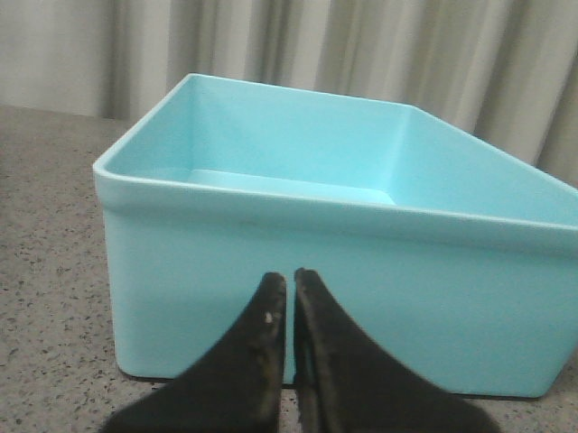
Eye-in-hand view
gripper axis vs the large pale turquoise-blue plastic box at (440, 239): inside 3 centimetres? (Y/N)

N

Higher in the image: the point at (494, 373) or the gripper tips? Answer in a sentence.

In the image, the gripper tips appear higher than the point at (494, 373).

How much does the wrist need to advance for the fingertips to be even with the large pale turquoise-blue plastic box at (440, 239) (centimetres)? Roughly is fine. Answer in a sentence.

The forward offset of the large pale turquoise-blue plastic box at (440, 239) from the gripper's fingertips along the approach axis is 6 centimetres.

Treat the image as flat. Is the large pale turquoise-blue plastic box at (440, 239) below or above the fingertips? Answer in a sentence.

The large pale turquoise-blue plastic box at (440, 239) appears above the fingertips in the image.

